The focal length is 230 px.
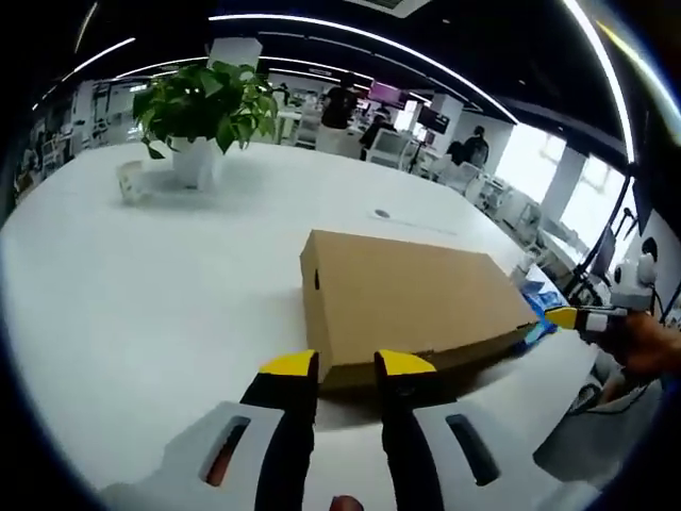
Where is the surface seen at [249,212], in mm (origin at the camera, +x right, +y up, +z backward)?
(-195, 81, -407)

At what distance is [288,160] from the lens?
0.758m

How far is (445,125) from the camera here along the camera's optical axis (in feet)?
10.650

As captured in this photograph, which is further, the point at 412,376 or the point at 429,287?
the point at 429,287

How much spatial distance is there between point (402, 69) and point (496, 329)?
644.3cm

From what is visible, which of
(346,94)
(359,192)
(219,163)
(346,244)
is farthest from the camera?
(346,94)

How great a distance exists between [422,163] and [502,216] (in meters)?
2.568

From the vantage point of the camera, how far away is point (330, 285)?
17.8 cm

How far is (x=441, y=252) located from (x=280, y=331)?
8.27 inches

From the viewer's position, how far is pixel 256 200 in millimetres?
450

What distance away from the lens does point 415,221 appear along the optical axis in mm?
593

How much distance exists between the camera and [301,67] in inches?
183.02

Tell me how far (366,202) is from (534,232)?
4.715 metres

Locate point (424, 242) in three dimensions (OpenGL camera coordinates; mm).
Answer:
(176, 27, -510)

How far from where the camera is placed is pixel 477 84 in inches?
134.18

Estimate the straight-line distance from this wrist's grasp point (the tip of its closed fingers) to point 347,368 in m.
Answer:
0.025

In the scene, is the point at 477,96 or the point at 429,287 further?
the point at 477,96

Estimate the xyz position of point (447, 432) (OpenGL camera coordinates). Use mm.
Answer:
(30, -54, -47)

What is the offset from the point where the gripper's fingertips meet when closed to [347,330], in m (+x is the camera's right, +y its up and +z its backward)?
(0.001, -0.002, -0.023)

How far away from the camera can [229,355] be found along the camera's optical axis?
7.42 inches

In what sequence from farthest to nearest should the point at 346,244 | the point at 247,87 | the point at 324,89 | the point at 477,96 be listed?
the point at 324,89 → the point at 477,96 → the point at 247,87 → the point at 346,244

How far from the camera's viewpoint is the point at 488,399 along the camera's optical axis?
20.7 cm

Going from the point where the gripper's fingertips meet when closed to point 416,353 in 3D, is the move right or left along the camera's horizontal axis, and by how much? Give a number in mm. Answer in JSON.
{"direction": "right", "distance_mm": 51}

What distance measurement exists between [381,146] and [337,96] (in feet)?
2.763

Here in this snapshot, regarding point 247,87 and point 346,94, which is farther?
point 346,94

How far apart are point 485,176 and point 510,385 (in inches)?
192.80

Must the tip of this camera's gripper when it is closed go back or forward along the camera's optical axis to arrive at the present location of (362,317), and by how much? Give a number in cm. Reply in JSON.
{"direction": "forward", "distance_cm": 3.3}
